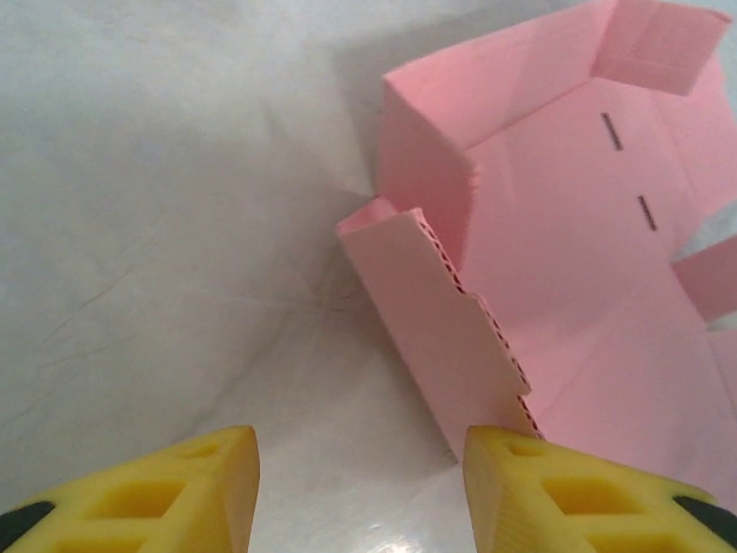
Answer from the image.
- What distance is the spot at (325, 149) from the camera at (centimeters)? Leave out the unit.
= 14.5
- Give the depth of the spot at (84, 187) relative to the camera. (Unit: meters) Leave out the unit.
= 0.108
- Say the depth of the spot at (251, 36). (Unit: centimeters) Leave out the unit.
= 13.7
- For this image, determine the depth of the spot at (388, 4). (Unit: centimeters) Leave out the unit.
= 16.7
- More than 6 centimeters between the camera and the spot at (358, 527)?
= Yes.
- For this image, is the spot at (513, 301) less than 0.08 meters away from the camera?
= No.
